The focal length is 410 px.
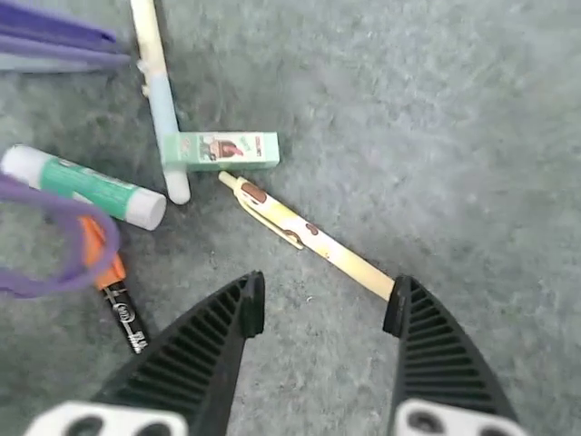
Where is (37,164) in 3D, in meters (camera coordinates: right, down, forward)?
(-0.137, -0.028, 0.215)

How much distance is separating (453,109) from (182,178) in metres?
0.16

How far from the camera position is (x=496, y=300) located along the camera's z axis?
222 millimetres

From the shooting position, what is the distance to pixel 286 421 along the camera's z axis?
209mm

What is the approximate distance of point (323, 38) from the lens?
249 millimetres

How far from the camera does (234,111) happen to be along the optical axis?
0.24 meters

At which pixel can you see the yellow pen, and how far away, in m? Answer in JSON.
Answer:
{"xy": [304, 239], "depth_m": 0.221}

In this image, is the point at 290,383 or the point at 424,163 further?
the point at 424,163

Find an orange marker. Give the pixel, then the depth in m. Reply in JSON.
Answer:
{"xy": [113, 282], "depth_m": 0.212}

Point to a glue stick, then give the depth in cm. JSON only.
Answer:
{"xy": [82, 187], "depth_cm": 21.2}

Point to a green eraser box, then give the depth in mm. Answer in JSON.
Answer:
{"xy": [221, 151], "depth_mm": 215}

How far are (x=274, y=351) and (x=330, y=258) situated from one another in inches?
2.25

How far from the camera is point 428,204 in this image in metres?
0.23

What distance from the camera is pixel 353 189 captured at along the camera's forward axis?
232 mm

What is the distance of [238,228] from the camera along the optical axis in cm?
22.7

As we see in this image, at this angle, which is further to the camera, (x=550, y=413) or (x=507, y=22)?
(x=507, y=22)

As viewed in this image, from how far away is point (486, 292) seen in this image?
0.22m

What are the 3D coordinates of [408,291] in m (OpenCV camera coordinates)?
(0.032, 0.022, 0.121)

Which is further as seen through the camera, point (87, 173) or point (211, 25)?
point (211, 25)

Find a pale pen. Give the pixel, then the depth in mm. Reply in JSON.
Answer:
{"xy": [160, 90], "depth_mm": 232}

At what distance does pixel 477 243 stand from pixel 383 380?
0.294 ft

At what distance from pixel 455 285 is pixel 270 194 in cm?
11.3
